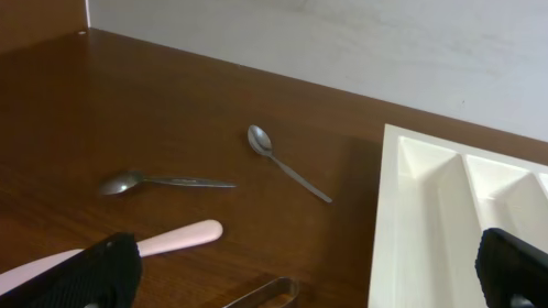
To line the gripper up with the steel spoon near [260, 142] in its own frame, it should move 62 millimetres left and 138 millimetres down.
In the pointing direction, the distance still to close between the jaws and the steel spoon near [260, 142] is 306 millimetres.
